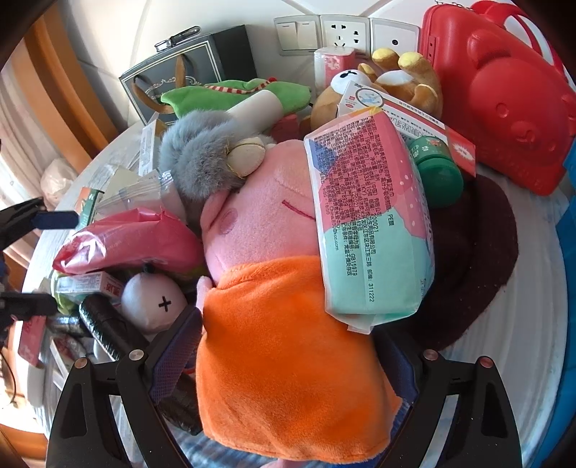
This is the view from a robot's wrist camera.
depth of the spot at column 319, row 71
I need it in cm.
It's 25.2 centimeters away.
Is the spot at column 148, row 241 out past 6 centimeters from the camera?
Yes
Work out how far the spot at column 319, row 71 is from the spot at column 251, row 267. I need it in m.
That's roughly 0.315 meters.
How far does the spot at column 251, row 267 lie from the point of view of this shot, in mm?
Approximately 105 millimeters.
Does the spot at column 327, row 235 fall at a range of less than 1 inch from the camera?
No
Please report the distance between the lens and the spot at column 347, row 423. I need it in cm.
It's 6.2 centimeters away.
